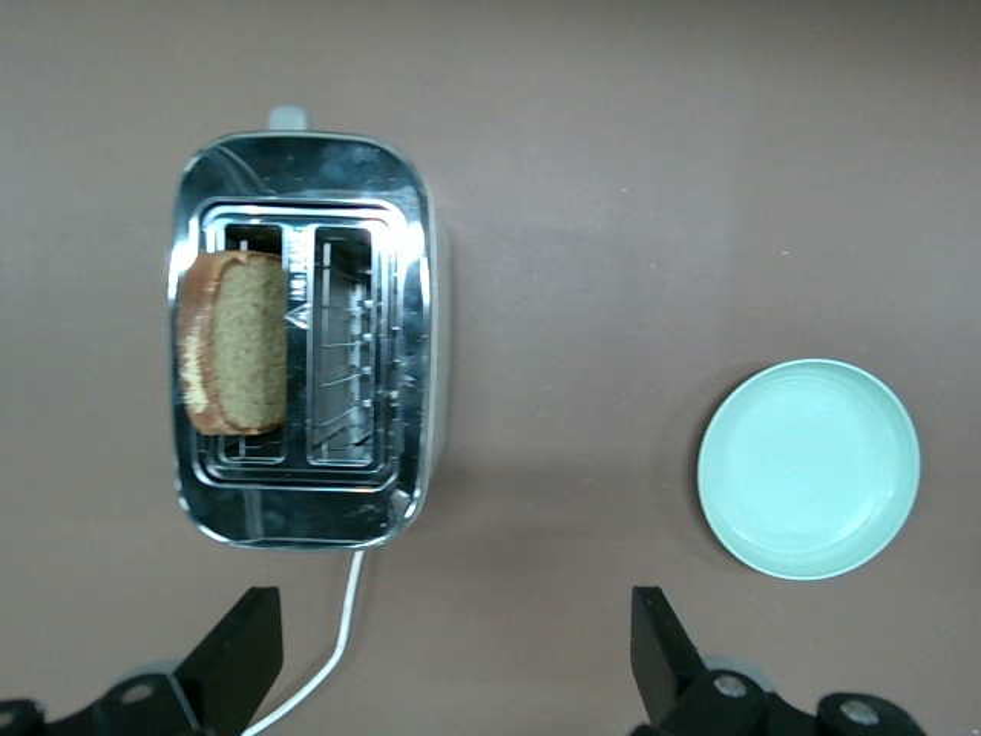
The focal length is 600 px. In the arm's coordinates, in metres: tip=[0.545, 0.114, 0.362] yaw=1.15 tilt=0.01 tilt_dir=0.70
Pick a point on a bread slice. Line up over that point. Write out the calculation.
Bread slice: at (233, 290)
Going straight down, the gripper lands at: (481, 406)
Gap right in the image: about -0.128 m
Gap up in the image: about 0.096 m
Image right, in the arm's axes = (cos(yaw), sin(yaw)) = (cos(1.15), sin(1.15)) = (0.408, 0.913)
Image up, in the arm's axes = (-sin(yaw), cos(yaw)) = (-0.913, 0.408)
Move = gap right * image right + gap up * image up = -0.128 * (0.408, 0.913) + 0.096 * (-0.913, 0.408) = (-0.140, -0.078) m
New position = tip + move = (0.545, 0.114) + (-0.140, -0.078) = (0.405, 0.036) m
Length of the move = sqrt((-0.140)^2 + (-0.078)^2) = 0.160 m
Already lined up (within 0.02 m)? 0.160 >= 0.02, so no
